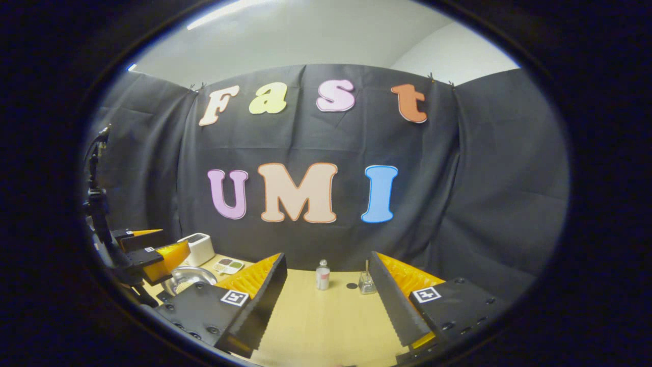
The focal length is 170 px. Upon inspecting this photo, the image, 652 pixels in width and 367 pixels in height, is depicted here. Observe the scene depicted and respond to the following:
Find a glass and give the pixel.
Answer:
[366,283]

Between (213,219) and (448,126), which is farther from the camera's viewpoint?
(213,219)

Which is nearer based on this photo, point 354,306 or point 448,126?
point 354,306

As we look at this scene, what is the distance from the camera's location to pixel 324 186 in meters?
0.729

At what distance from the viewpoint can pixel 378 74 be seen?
66.3 cm

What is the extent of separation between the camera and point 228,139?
27.88 inches

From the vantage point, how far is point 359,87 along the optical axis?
679 mm

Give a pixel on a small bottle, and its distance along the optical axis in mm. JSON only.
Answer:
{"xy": [322, 275], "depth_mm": 606}

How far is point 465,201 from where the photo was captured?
59.0 centimetres

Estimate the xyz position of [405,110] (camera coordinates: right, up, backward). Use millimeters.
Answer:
(408, 448, -685)

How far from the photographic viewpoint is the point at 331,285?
2.170ft

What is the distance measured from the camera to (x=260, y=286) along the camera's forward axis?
0.281ft

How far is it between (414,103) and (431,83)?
0.282 m

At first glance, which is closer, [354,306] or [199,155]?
[354,306]

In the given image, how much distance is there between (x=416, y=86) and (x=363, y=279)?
1190 millimetres

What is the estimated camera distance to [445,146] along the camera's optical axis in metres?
0.667

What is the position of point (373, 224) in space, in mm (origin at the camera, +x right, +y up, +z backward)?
(230, -206, -757)

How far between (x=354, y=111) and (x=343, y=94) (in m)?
0.128

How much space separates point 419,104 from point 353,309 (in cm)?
116.8
